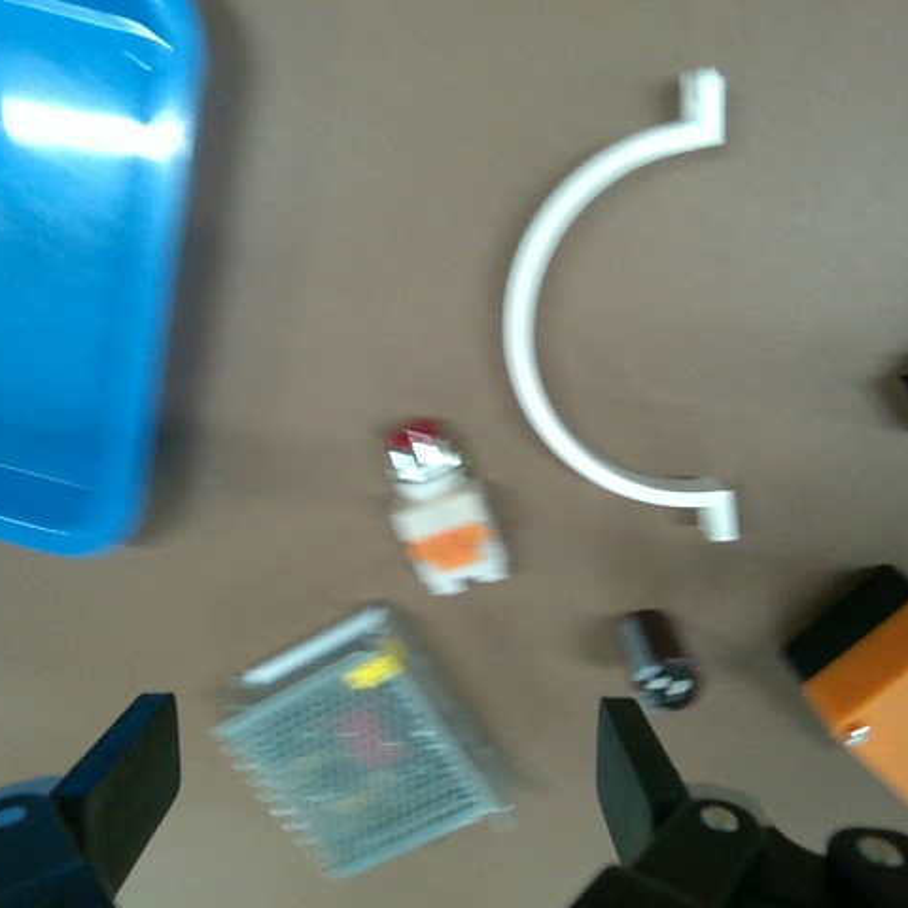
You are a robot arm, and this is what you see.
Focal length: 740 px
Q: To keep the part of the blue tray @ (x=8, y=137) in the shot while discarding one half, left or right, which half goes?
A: Right
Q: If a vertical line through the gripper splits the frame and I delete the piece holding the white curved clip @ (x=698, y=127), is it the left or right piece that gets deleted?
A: Right
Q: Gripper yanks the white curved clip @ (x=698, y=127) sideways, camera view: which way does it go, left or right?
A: Left
